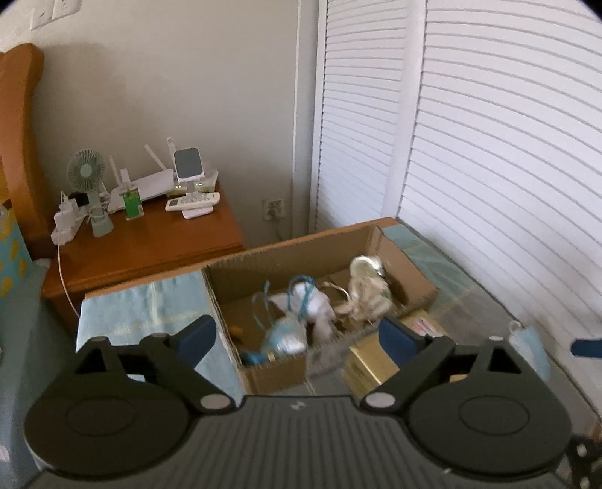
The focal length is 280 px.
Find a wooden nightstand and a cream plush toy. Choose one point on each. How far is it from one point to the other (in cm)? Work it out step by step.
Wooden nightstand: pixel (150, 240), depth ≈ 54.4 cm
Cream plush toy: pixel (367, 289), depth ≈ 31.6 cm
Difference in the image plane ≈ 40.2 cm
Depth difference = 54.4 - 31.6 = 22.8 cm
Total distance = sqrt(difference in the image plane^2 + depth difference^2) = sqrt(40.2^2 + 22.8^2) = 46.2 cm
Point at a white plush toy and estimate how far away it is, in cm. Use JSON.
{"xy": [320, 305], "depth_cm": 28.9}
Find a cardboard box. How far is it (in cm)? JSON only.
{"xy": [263, 263], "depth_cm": 32.1}
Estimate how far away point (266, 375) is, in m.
0.218
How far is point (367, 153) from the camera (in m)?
0.650
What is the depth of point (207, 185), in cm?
70.7
